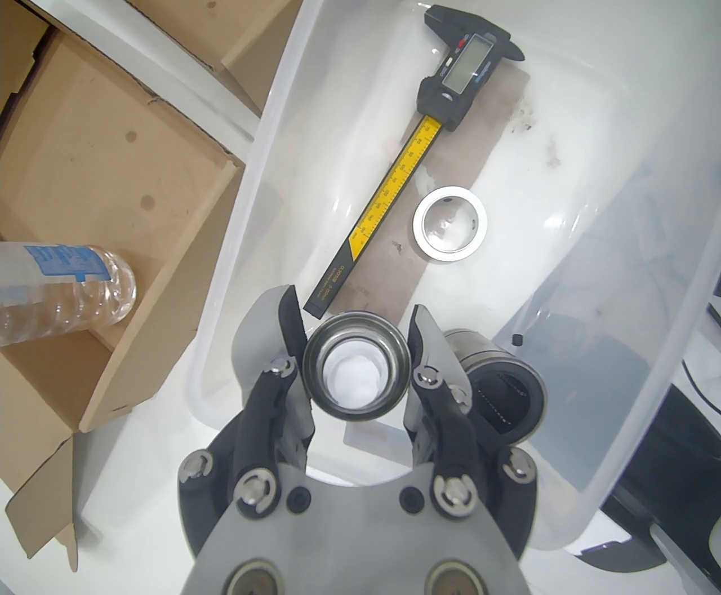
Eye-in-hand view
Is the distance from the camera to the surface at (293,222) smaller than the distance from the camera to the surface at (594,502)? Answer yes or no. No.
how far away is the surface at (148,184) from the camera in this shot
I need it in m. A rough figure will do. Digits only. 0.21
Work out how far the surface at (501,470) is from the camera's viewpoint. I need it in m. A rough figure will do. Digits only. 0.07
